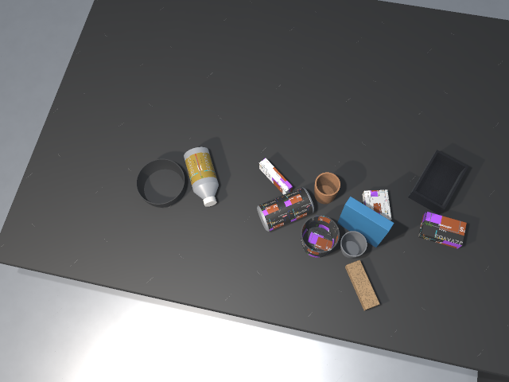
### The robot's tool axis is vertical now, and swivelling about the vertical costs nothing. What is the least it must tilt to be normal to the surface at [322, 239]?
0 deg

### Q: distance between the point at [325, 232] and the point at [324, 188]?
4.4 inches

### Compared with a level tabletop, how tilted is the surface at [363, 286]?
0 deg

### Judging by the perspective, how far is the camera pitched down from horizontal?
70 deg

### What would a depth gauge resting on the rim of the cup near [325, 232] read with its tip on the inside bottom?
2.7 inches

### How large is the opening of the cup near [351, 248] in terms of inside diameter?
2.1 inches

